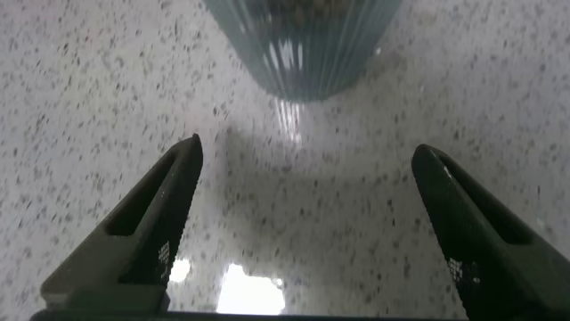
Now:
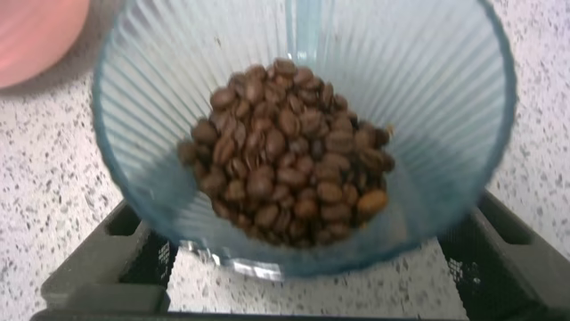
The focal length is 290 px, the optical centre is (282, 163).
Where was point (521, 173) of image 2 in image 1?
[531, 30]
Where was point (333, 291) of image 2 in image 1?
[334, 137]
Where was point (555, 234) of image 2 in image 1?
[553, 87]
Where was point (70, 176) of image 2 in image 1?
[85, 39]
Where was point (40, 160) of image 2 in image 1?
[54, 25]
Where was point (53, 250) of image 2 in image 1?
[79, 105]
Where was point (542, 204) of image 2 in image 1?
[547, 60]
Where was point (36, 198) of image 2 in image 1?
[57, 60]
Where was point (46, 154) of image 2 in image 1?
[59, 19]
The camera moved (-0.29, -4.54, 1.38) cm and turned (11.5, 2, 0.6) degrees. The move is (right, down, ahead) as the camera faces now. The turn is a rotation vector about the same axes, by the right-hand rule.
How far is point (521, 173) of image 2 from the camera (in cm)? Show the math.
In image 1: (531, 30)
Lens distortion: small
Without the rotation = (531, 30) rotated by (-11.5, -2, -0.6) degrees = (497, 96)
Parallax in y = 96 − 173 = -77 px
Pixels from centre = 96 − 163 = -67 px
Depth = (focal length × move down − pixels from centre × move ahead) ÷ parallax = (290 × (-4.54) − (-67) × 1.38) ÷ (-77) = (-1316.6 − (-92.46)) ÷ (-77) = -1224.14 ÷ (-77) = 15.9 cm
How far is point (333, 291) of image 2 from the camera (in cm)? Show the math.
In image 1: (334, 137)
Lens distortion: small
Without the rotation = (334, 137) rotated by (-11.5, -2, -0.6) degrees = (324, 195)
Parallax in y = 195 − 291 = -96 px
Pixels from centre = 195 − 163 = 32 px
Depth = (focal length × move down − pixels from centre × move ahead) ÷ parallax = (290 × (-4.54) − 32 × 1.38) ÷ (-96) = (-1316.6 − 44.16) ÷ (-96) = -1360.76 ÷ (-96) = 14.2 cm
